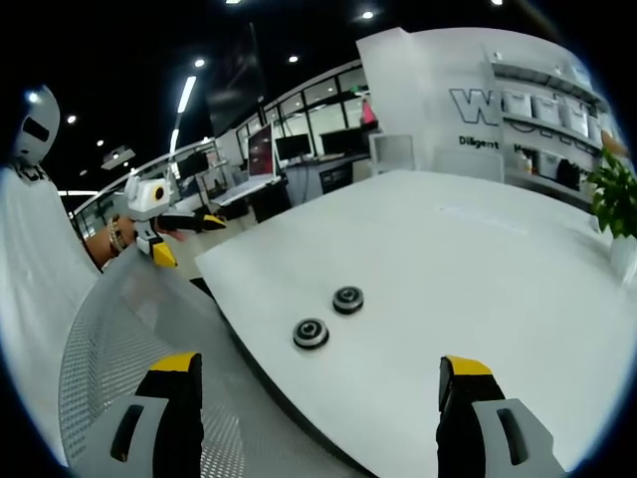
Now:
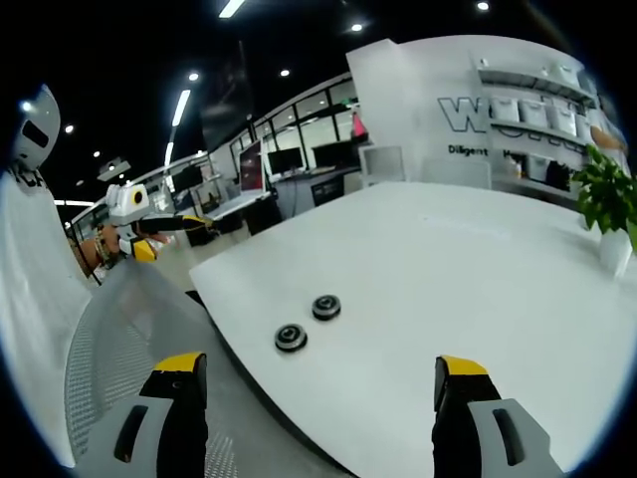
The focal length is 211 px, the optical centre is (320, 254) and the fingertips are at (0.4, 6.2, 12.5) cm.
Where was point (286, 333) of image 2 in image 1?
[306, 328]
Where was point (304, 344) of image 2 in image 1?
[326, 341]
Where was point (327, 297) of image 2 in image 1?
[349, 288]
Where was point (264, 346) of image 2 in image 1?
[281, 342]
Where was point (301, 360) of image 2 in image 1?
[321, 359]
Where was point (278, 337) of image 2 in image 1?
[297, 332]
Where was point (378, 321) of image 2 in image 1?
[402, 315]
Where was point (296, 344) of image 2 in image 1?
[317, 340]
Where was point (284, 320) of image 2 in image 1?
[303, 314]
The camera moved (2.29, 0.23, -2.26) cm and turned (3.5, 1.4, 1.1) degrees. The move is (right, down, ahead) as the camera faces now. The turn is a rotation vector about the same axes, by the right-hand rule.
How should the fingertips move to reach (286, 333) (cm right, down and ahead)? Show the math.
In image 1: (306, 328)
Lens distortion: too large to triangulate
Depth ≈ 26.8 cm
Right of the camera ≈ -4.7 cm
Down from the camera ≈ 10.6 cm
From the fingertips = (right, down, depth) - fingertips = (-4.7, 10.6, 26.8) - (0.4, 6.2, 12.5) = (-5.1, 4.4, 14.3) cm
Would the fingertips close on that exact spot? no
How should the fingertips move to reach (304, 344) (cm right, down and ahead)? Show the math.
In image 1: (326, 341)
Lens distortion: too large to triangulate
Depth ≈ 26.3 cm
Right of the camera ≈ -2.2 cm
Down from the camera ≈ 12.0 cm
From the fingertips = (right, down, depth) - fingertips = (-2.2, 12.0, 26.3) - (0.4, 6.2, 12.5) = (-2.6, 5.8, 13.8) cm
Would the fingertips close on that exact spot? no
